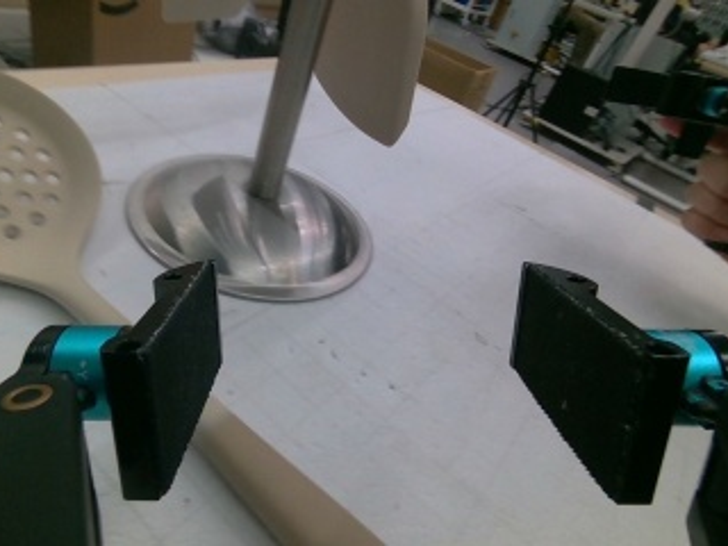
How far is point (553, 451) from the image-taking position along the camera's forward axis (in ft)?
0.777

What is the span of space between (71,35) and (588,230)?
5.403ft

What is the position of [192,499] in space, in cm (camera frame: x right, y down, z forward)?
(-5.8, 7.7, 16.2)

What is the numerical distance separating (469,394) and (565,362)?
16.2 cm

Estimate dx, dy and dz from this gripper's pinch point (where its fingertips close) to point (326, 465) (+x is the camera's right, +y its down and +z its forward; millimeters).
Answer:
(-14, 67, 76)

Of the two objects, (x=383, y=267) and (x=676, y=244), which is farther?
(x=676, y=244)

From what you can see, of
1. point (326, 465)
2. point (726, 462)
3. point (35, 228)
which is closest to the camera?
point (726, 462)

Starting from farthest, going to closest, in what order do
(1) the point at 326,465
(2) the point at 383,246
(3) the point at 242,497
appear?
(2) the point at 383,246 > (1) the point at 326,465 > (3) the point at 242,497

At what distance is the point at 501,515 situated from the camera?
0.657ft

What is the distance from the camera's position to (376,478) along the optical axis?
0.193 meters

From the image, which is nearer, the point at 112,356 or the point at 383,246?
the point at 112,356

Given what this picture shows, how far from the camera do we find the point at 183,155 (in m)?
0.328

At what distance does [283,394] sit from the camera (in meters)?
0.208

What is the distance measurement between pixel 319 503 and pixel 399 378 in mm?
87

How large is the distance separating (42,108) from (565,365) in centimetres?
26.4

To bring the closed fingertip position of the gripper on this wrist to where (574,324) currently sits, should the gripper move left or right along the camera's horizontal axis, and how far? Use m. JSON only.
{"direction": "right", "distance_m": 0.036}

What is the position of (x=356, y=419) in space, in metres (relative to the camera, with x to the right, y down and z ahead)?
(-0.004, 0.063, 0.211)

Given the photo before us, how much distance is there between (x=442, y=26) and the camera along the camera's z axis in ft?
12.498

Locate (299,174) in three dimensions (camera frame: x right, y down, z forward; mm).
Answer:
(-48, -72, 359)

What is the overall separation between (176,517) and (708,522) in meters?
0.144

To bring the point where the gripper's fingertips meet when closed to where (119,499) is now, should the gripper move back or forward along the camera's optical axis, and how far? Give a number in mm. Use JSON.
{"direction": "forward", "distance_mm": 39}

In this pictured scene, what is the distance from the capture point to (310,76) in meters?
0.248

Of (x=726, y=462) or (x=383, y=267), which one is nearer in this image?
(x=726, y=462)

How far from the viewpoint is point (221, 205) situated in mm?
285

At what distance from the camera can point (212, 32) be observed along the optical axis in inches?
84.44

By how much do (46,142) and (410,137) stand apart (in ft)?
1.110

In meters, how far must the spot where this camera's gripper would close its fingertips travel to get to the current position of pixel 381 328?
0.149
